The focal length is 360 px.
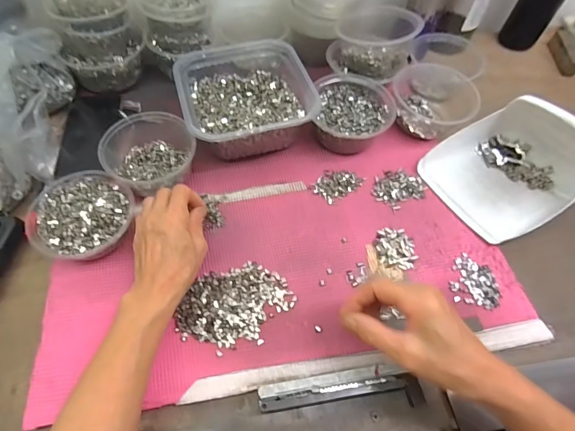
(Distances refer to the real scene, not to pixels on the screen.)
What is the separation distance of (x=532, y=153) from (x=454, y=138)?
0.120 metres

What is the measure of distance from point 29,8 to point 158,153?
0.289 m

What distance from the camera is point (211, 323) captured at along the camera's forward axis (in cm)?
36.7

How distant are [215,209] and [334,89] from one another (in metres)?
0.243

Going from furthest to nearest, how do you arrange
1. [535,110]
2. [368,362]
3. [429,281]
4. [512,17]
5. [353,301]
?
[512,17] → [535,110] → [429,281] → [368,362] → [353,301]

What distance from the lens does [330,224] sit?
451 mm

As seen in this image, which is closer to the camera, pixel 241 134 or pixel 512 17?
pixel 241 134

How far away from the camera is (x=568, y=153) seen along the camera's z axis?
476 mm

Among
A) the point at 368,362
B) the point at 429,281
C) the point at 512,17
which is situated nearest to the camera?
the point at 368,362

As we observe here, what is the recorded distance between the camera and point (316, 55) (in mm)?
602

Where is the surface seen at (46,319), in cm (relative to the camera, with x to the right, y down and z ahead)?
(-25.8, 11.1, 36.6)

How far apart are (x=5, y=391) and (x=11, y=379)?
1.1 centimetres

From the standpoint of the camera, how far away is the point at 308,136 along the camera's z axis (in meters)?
0.517

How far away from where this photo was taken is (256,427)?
0.338 m

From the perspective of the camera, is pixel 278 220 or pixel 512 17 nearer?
pixel 278 220

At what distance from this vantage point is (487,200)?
0.487m

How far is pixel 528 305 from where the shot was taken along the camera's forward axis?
40.6 cm

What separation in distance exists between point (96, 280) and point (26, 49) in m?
0.347

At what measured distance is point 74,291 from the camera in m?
0.382

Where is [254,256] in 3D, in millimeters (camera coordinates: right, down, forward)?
(-40, 49, 422)

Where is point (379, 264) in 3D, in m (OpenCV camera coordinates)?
(0.106, 0.057, 0.425)

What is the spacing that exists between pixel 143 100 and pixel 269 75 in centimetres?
20.2

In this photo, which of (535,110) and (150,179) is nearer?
(150,179)
